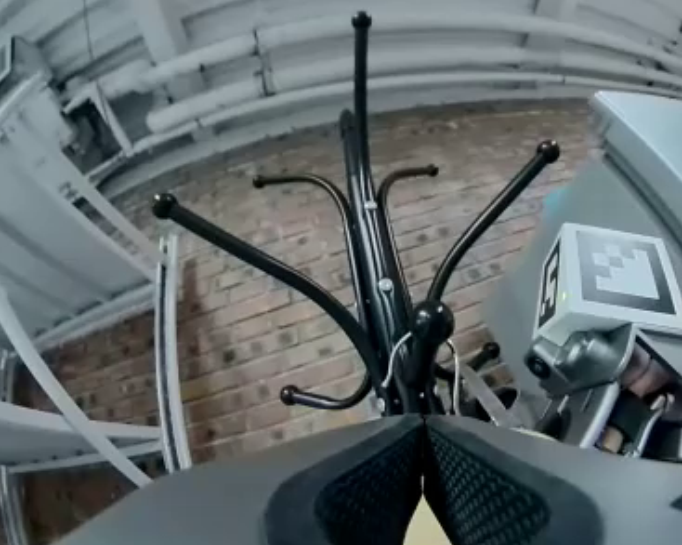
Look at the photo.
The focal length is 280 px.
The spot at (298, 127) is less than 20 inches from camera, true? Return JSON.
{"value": false}
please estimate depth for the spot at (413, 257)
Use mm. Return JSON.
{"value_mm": 823}
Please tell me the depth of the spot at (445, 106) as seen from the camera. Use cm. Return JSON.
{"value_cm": 119.6}
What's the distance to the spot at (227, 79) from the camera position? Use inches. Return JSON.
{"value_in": 37.9}
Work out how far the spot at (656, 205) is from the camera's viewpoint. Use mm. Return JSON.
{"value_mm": 155}
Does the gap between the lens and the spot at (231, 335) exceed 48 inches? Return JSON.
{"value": false}
